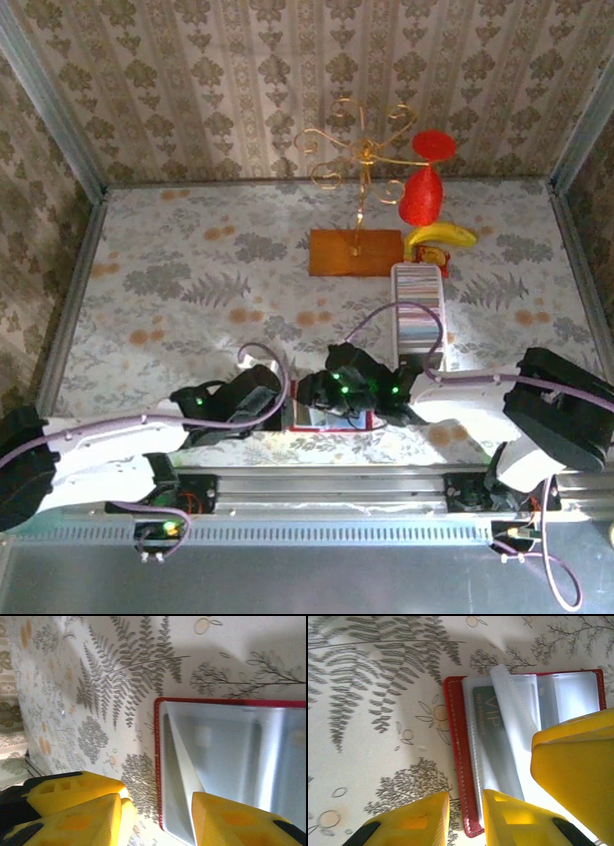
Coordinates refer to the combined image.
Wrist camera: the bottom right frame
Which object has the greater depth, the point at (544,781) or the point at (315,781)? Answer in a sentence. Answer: Comparing how far the point at (544,781) and the point at (315,781) are from the camera, the farther is the point at (315,781).
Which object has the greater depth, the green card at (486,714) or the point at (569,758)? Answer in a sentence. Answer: Comparing how far the green card at (486,714) and the point at (569,758) are from the camera, the farther is the green card at (486,714).
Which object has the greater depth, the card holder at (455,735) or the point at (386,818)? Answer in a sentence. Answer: Comparing how far the card holder at (455,735) and the point at (386,818) are from the camera, the farther is the card holder at (455,735).
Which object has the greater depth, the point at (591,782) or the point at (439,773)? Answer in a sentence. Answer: Comparing how far the point at (591,782) and the point at (439,773) are from the camera, the farther is the point at (439,773).
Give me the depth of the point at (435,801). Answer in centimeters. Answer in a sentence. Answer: The point at (435,801) sits 7.9 centimeters from the camera.
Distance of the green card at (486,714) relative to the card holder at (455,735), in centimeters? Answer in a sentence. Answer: The card holder at (455,735) and the green card at (486,714) sit about 2.3 centimeters from each other.
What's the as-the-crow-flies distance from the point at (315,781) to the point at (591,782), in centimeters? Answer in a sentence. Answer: In the real scene, the point at (315,781) and the point at (591,782) are separated by 11.7 centimeters, point to point.
